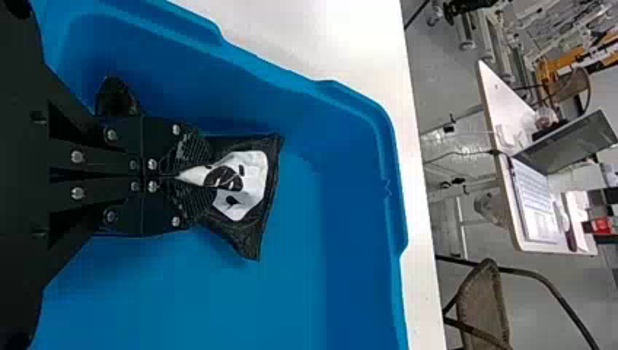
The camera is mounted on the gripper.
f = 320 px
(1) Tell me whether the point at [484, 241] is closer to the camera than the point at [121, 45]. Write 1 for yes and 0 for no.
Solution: 0
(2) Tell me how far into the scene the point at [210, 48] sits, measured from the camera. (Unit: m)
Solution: That's 0.177 m.
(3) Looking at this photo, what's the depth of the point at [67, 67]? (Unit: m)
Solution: It's 0.158 m away.
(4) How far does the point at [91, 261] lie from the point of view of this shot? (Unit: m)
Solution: The point at [91, 261] sits about 0.174 m away.
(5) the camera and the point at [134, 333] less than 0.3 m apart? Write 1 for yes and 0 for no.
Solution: 1
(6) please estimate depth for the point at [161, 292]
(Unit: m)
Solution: I'd say 0.193 m.
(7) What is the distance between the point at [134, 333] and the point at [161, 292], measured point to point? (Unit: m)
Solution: Approximately 0.025 m.
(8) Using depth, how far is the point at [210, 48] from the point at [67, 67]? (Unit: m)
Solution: Roughly 0.071 m.
